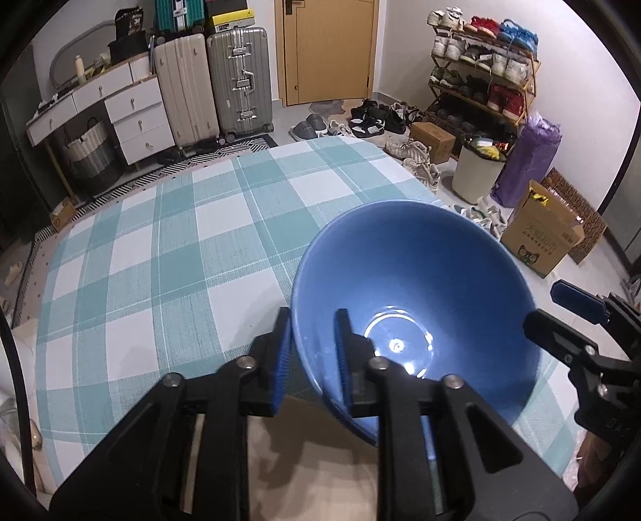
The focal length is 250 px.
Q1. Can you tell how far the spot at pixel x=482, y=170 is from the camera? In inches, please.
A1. roughly 42.9in

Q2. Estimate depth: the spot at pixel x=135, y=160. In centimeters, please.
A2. roughly 141.2cm

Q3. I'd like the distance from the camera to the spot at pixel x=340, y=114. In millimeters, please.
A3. roughly 2080mm

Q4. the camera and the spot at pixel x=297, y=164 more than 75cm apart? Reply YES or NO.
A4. NO

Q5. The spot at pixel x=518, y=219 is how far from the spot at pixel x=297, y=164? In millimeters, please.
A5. roughly 1165mm

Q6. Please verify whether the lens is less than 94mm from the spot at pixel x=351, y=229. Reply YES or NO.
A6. NO

